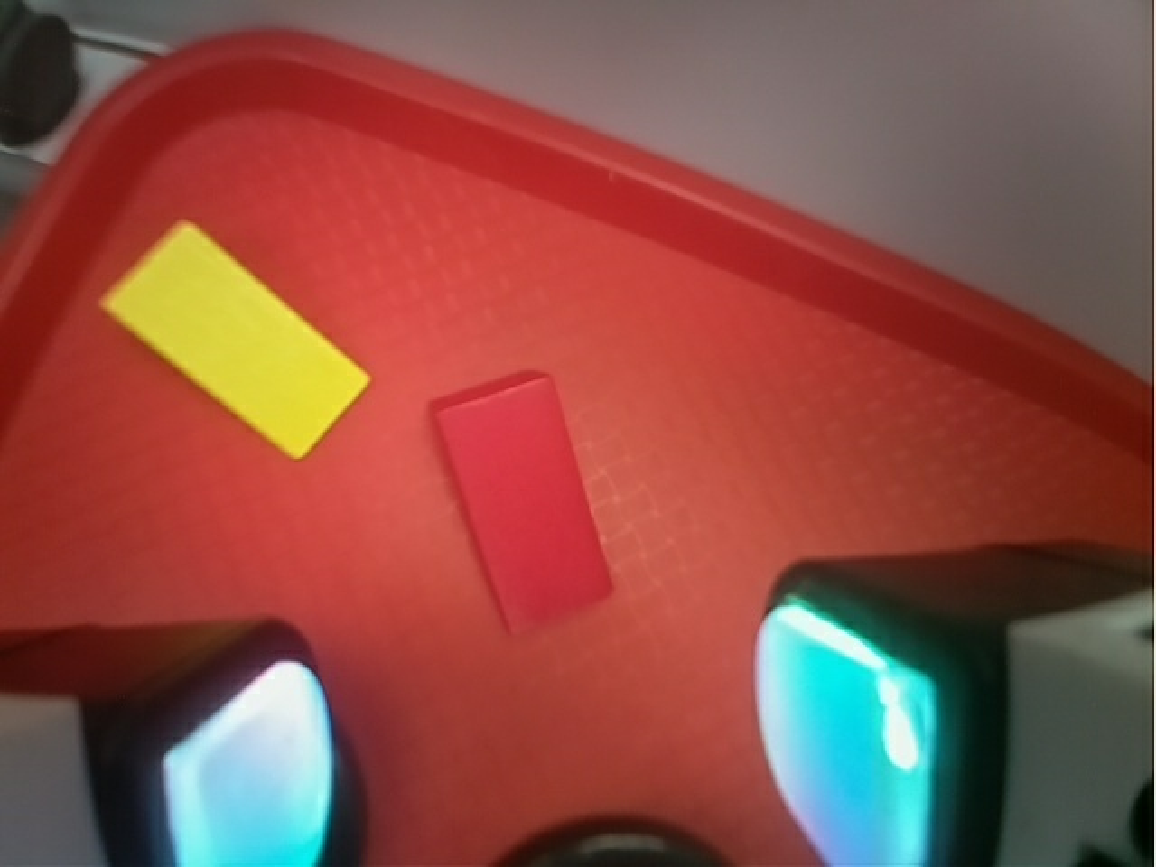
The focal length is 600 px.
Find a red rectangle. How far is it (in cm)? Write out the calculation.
Location: (521, 499)
Edges: (488, 387), (562, 616)
Size in pixels = √((562 - 488)² + (616 - 387)²) = 241 px
Actual size ≈ 5.9 cm
Depth = focal length × actual size / size in pixels = 600 × 5.9 / 241 = 14.7 cm
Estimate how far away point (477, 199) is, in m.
0.17
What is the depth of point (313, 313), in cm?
16.1
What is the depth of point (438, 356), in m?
0.16
